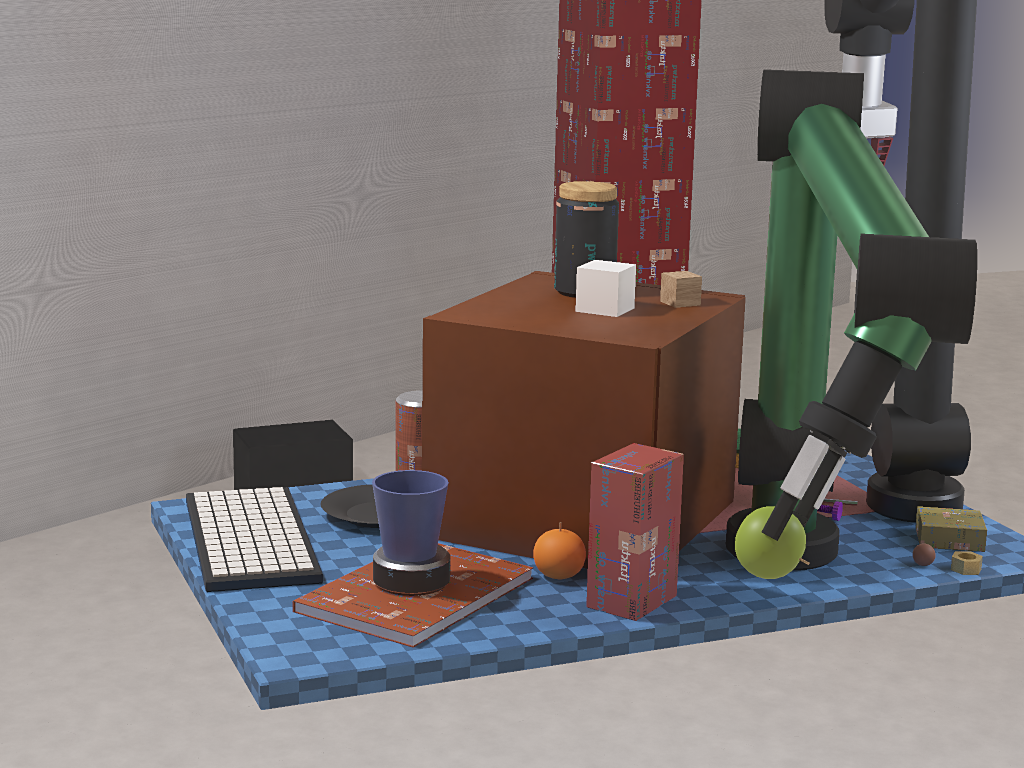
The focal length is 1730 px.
how far the bolt at (x=833, y=510) from the ball at (x=924, y=554)
a) 0.6 ft b) 1.1 ft
a
How far is the bolt at (x=833, y=510) from where the picture was taken?
a) 14.2 ft b) 7.1 ft
b
how far the block at (x=605, y=288) from pixel (x=696, y=561)
a) 1.6 ft b) 1.1 ft
b
What depth would a depth sensor at the camera report for the ball at (x=924, y=554)?
a) 6.6 ft b) 3.7 ft
a
The block at (x=605, y=288) — depth?
a) 12.5 ft b) 6.7 ft c) 23.5 ft
b
